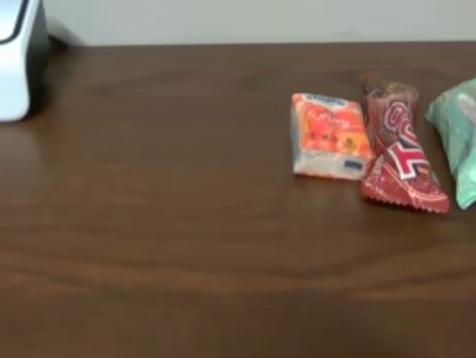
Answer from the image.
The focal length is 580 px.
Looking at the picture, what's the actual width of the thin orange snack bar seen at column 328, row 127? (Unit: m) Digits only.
0.050
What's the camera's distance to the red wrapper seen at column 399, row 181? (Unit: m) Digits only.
0.363
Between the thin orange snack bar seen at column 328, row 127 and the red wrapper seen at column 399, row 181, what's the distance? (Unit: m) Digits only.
0.064
